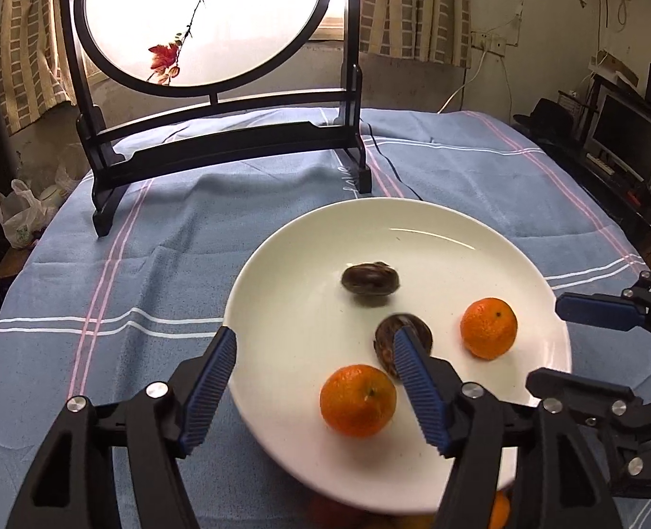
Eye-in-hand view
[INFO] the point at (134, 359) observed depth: 6.9 inches
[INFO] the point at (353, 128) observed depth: 13.6 inches
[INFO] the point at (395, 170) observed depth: 15.2 inches
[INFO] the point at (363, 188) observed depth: 13.8 inches
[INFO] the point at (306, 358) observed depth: 7.5 inches
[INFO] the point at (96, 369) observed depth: 6.7 inches
